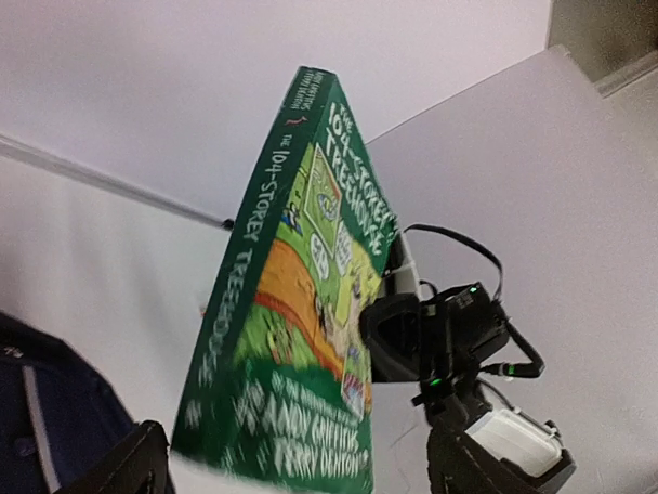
**Tell me whether the bag @ (45, 417) is above or below the gripper axis in the wrist view, and how far.
A: down 0.118m B: up 0.118m**
A

**Camera view: the bag @ (45, 417) left or right of the gripper?
A: right B: left**
B

**How far away along the pointing direction is the bag @ (45, 417) from the gripper fingertips?
A: 0.036m B: 0.077m**
B

